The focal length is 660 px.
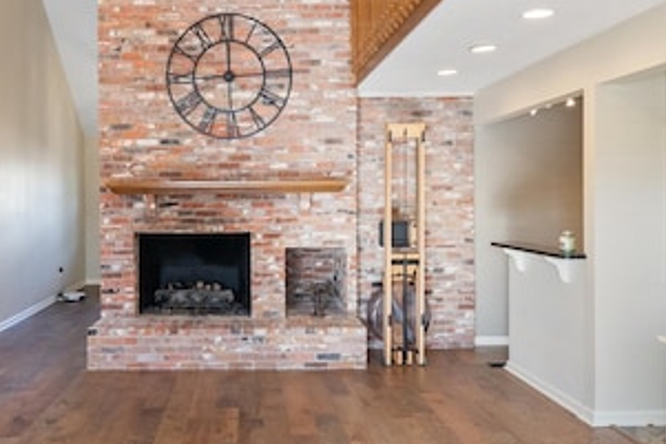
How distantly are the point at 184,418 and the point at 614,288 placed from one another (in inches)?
108

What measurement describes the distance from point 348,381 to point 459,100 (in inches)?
109

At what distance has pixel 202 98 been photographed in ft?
18.4

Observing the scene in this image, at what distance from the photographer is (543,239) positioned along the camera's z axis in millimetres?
6012

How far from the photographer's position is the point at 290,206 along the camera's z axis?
576 centimetres

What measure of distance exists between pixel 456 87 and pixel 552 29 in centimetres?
183

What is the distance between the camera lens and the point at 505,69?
5.05 m

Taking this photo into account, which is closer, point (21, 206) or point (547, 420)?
point (547, 420)

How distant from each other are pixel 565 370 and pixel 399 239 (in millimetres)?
1765

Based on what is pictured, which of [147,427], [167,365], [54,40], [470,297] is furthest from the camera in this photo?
[54,40]

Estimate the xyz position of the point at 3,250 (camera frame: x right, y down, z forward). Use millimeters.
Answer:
(-3486, 305, 6584)

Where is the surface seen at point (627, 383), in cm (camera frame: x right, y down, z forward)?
(173, 96, 427)

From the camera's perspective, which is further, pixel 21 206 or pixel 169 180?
pixel 21 206

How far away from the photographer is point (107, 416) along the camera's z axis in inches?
159

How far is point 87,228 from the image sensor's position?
33.8 ft

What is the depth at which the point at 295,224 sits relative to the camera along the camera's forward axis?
18.9 ft

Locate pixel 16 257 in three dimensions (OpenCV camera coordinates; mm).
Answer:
(-3546, 397, 6996)

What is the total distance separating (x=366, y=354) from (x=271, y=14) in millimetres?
3011

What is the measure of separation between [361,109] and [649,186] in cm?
257

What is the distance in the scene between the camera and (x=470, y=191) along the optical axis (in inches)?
244

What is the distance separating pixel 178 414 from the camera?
415cm

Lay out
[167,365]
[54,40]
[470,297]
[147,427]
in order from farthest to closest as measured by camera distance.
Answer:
[54,40]
[470,297]
[167,365]
[147,427]

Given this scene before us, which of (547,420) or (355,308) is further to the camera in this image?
(355,308)
